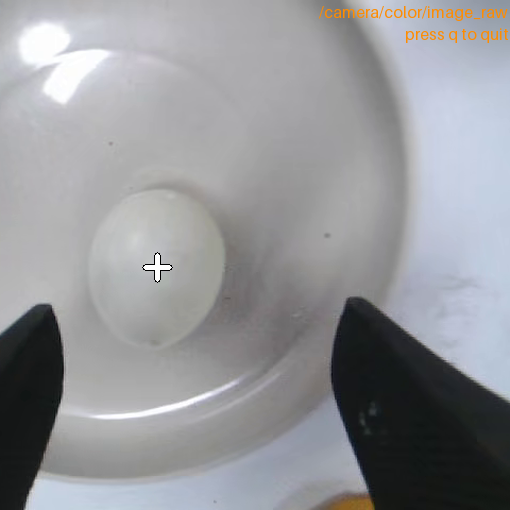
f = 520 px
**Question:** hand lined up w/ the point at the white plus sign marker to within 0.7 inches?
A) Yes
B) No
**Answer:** B)

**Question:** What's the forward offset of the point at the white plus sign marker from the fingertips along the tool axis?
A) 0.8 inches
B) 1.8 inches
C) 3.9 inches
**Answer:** C)

